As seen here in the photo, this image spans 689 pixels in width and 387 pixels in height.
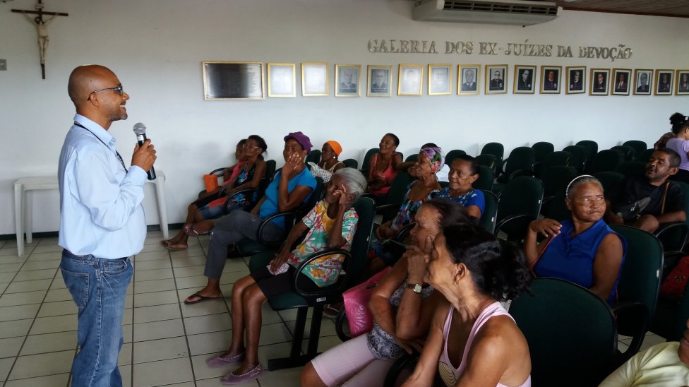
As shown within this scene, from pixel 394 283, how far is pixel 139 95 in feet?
14.5

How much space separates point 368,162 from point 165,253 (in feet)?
8.28

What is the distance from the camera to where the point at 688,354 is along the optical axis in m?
1.30

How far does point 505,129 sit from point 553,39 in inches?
56.6

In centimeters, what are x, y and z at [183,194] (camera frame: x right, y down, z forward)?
(-188, 1, 568)

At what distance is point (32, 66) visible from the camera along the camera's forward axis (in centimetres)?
495

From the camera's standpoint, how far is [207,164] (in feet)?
18.7

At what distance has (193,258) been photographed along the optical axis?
4636 millimetres

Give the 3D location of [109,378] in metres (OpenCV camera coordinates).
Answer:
(-0.95, 0.74, 1.95)

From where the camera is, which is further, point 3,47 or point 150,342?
point 3,47

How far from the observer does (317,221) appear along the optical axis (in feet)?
9.20

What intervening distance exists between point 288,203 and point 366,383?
1.87 metres

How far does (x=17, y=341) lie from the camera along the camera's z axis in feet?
9.87

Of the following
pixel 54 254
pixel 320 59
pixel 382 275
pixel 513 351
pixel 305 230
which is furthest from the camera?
pixel 320 59

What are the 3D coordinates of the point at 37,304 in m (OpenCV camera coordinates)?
(-2.25, 0.81, 3.56)

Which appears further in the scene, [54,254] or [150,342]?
[54,254]

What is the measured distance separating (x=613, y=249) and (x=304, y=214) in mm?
2113

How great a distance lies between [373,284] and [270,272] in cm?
79

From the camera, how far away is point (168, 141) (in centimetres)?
551

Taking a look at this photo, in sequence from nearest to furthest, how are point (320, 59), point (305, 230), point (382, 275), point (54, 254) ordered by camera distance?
point (382, 275)
point (305, 230)
point (54, 254)
point (320, 59)

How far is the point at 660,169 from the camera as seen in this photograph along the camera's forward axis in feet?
10.5

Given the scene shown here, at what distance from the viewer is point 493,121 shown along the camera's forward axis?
22.3ft

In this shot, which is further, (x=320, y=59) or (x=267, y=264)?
(x=320, y=59)
